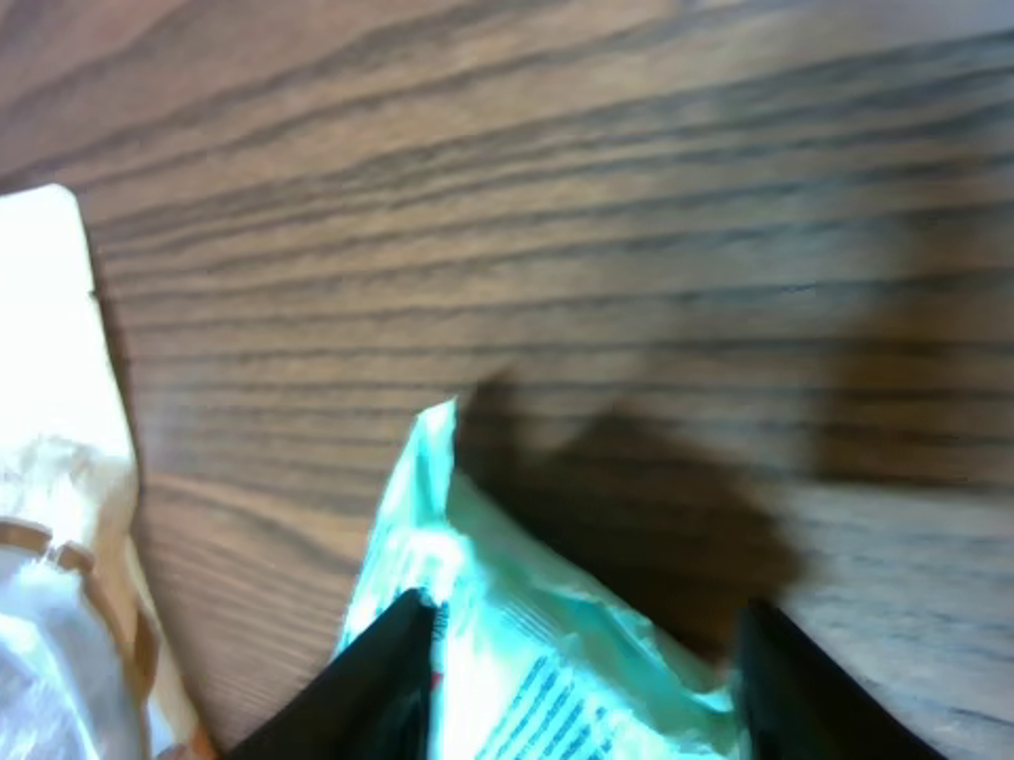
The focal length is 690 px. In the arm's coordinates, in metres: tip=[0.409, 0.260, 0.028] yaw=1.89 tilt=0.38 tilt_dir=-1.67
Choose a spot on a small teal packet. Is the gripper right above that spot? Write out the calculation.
Small teal packet: at (567, 685)
Going straight down, the gripper lands at: (670, 521)
Error right in the picture ≈ -0.005 m
Error up in the picture ≈ -0.010 m
Picture right, in the arm's axes = (cos(yaw), sin(yaw)) = (cos(1.89), sin(1.89)) = (-0.314, 0.949)
Picture up, in the arm's axes = (-sin(yaw), cos(yaw)) = (-0.949, -0.314)
Move = error right * picture right + error up * picture up = -0.005 * (-0.314, 0.949) + (-0.010) * (-0.949, -0.314) = (0.011, -0.002) m
Target = tip + move = (0.409, 0.260) + (0.011, -0.002) = (0.420, 0.258) m
Distance to move = sqrt(0.011^2 + (-0.002)^2) = 0.011 m
Lined up (within 0.02 m)? 0.011 < 0.02, so yes
